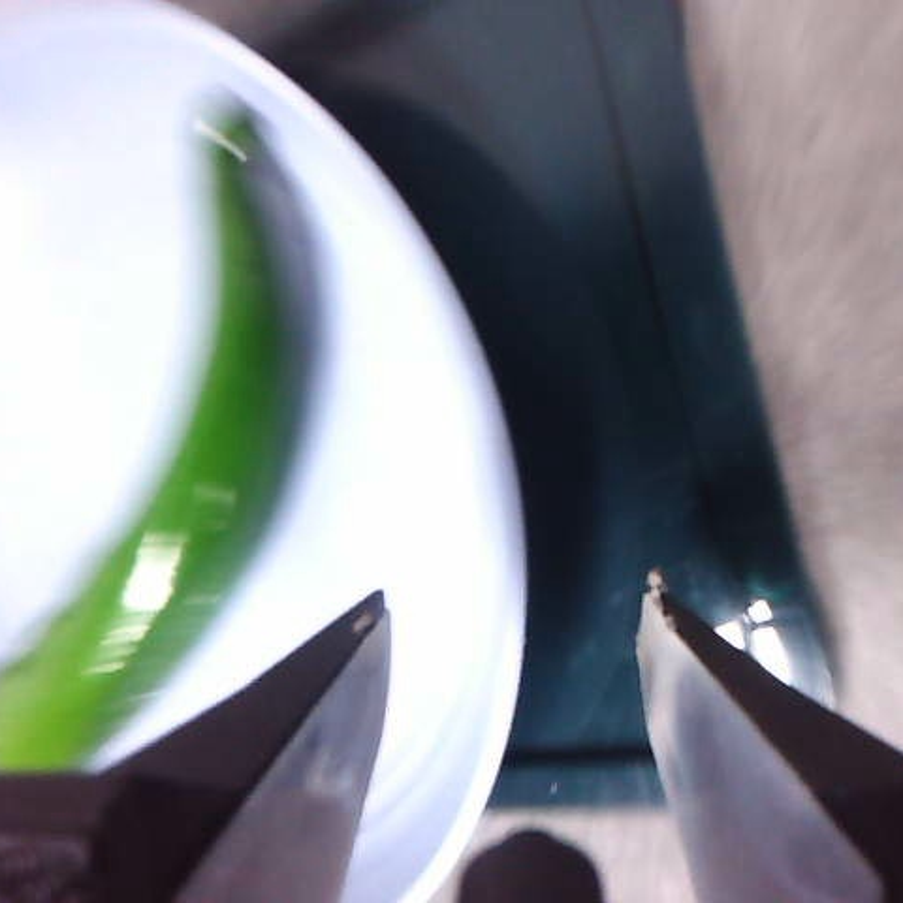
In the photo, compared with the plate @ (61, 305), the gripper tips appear lower.
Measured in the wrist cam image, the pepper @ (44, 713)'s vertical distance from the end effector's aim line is 5.1 centimeters down.
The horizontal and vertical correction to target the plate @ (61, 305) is 11.3 centimeters left and 2.9 centimeters up.
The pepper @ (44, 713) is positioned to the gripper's left.
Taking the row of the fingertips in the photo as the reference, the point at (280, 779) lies below it.
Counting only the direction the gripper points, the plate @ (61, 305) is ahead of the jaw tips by 10.6 centimeters.
